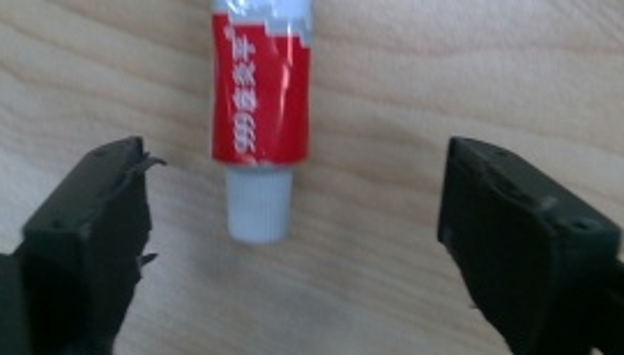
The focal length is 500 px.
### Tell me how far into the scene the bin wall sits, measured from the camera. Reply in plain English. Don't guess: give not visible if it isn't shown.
not visible

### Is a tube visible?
yes

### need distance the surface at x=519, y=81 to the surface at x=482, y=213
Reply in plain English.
0.050 metres or so.

